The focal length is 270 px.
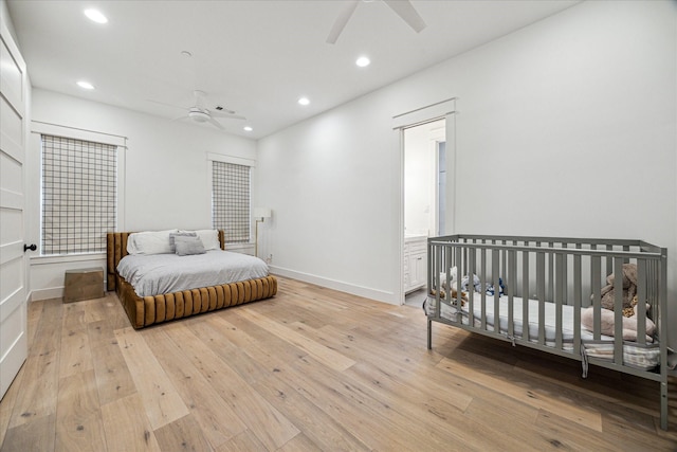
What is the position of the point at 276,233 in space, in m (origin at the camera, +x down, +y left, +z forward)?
(0.15, 1.27, 5.62)

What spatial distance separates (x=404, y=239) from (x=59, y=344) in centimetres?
374

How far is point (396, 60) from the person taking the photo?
10.2ft

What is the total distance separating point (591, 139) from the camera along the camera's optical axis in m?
2.28

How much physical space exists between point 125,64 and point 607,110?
486 cm

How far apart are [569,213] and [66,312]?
5.53 metres

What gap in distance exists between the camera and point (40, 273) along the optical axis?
3814 mm

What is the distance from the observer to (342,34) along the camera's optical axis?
2.67m

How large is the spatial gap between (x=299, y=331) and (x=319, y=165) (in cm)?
281

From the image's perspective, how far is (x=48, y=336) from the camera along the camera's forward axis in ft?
8.69

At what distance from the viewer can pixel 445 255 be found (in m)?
2.30

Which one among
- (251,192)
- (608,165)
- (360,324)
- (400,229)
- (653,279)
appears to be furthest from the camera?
(251,192)

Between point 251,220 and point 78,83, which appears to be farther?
point 251,220

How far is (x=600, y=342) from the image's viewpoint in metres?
1.68

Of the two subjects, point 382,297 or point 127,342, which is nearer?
point 127,342

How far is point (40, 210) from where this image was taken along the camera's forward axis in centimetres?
381

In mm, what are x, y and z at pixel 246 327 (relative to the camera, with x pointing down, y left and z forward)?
(1077, 971, 2896)

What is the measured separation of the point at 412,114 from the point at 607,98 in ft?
5.80

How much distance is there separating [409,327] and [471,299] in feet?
2.99

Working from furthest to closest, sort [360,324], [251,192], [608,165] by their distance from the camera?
[251,192]
[360,324]
[608,165]

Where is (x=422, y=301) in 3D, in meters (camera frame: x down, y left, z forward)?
(1.05, -1.18, 3.82)

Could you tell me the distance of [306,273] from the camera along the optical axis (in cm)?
495
